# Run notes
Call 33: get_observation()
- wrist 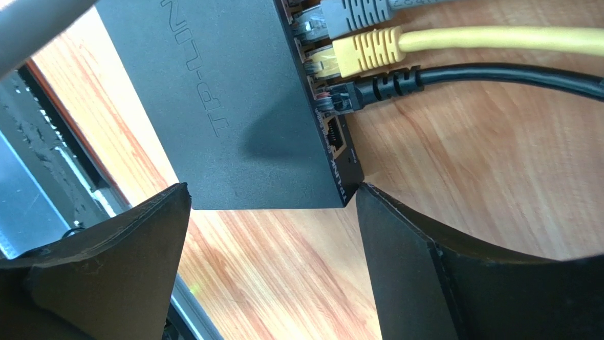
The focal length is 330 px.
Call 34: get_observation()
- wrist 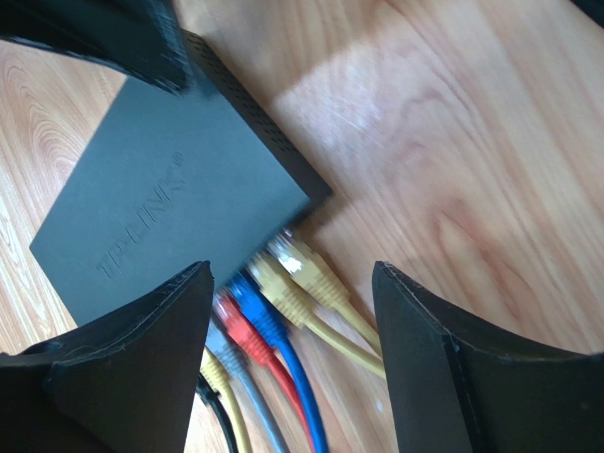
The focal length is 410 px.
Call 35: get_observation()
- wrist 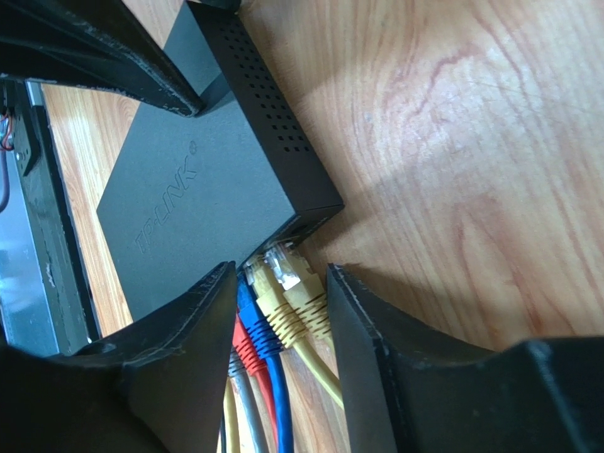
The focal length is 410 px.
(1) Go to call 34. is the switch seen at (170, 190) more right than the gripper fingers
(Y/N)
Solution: N
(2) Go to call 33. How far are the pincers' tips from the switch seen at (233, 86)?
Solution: Around 2.0 inches to the switch seen at (233, 86).
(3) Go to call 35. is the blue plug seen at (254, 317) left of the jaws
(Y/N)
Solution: Y
